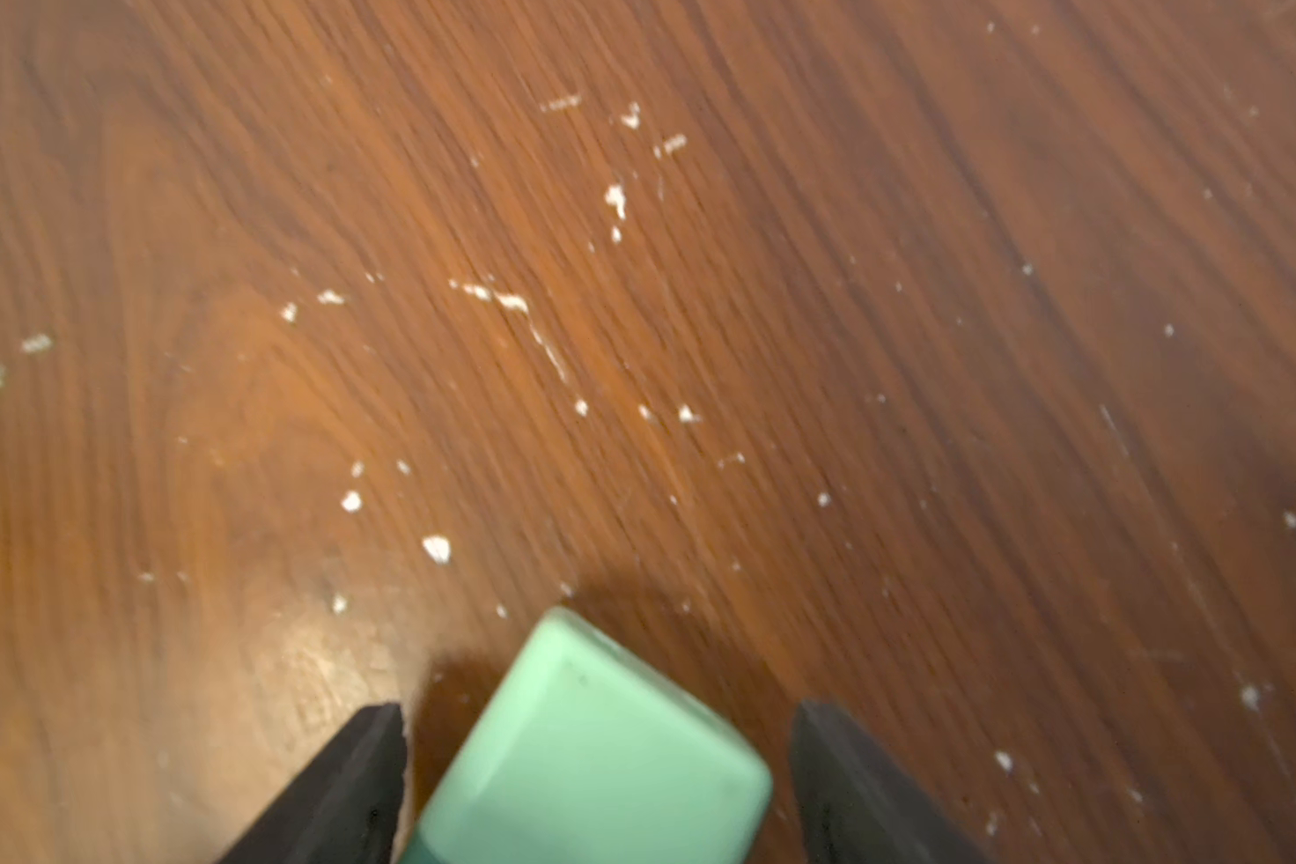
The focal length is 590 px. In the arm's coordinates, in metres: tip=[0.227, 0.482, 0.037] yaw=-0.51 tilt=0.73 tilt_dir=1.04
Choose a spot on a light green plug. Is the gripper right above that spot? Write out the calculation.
Light green plug: pixel (580, 777)
Going straight down, the gripper lands at: (569, 741)
Gap right in the image ≈ 0.000 m
Gap up in the image ≈ -0.001 m
Image right, in the arm's axes = (cos(yaw), sin(yaw)) = (cos(-0.51), sin(-0.51)) = (0.873, -0.488)
Image up, in the arm's axes = (-sin(yaw), cos(yaw)) = (0.488, 0.873)
Move = gap right × image right + gap up × image up = 0.000 × (0.873, -0.488) + (-0.001) × (0.488, 0.873) = (0.000, -0.001) m
Goal = tip + move = (0.227, 0.482) + (0.000, -0.001) = (0.227, 0.481) m
Length of the move = √(0.000² + (-0.001)²) = 0.001 m
Lined up (within 0.02 m)? 0.001 < 0.02, so yes
